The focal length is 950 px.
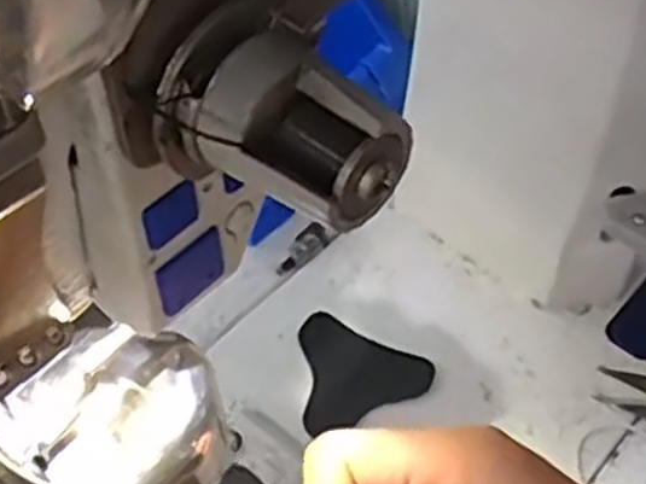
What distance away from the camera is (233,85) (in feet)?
0.427

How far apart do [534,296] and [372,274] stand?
0.084m

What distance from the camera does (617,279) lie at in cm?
46.0

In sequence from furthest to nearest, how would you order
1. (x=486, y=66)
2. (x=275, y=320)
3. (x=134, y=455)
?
(x=275, y=320), (x=486, y=66), (x=134, y=455)

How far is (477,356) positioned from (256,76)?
1.151 feet

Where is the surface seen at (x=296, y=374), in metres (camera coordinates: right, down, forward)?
(-0.012, 0.064, 0.461)

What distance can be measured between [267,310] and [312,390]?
5.1cm

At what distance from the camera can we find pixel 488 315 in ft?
1.558

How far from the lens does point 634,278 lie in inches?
18.19

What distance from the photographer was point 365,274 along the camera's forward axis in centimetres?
49.4

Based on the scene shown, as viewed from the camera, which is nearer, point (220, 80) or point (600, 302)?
point (220, 80)

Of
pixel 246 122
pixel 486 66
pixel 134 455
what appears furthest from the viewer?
pixel 486 66

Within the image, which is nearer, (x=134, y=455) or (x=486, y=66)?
(x=134, y=455)

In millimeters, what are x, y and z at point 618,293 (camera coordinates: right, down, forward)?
(148, 26, 467)

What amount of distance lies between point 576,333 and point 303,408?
0.141 metres

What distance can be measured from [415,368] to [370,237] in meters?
0.083

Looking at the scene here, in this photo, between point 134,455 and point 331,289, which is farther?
point 331,289

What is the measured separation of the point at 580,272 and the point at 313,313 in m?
0.135

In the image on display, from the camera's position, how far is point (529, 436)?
436 millimetres

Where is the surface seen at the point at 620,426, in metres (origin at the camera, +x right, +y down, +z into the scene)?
(0.138, 0.086, 0.433)

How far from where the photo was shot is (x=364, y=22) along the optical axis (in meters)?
0.554

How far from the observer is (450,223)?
1.628 ft

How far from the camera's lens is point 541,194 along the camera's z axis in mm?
453
